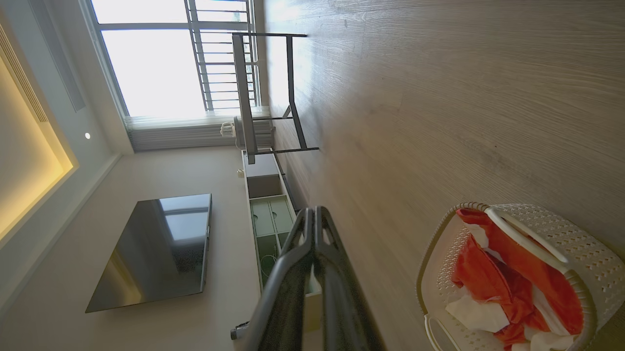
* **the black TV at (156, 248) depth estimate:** 190 centimeters.
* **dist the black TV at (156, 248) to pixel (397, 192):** 195 centimeters.
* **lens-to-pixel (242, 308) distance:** 163 centimeters.
